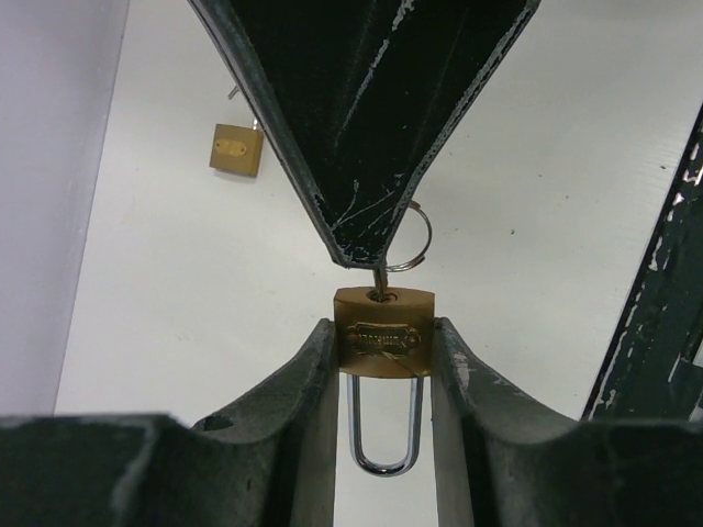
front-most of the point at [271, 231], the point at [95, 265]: the point at [271, 231]
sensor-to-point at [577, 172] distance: 35cm
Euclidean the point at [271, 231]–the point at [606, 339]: 35cm
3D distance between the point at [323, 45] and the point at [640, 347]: 34cm
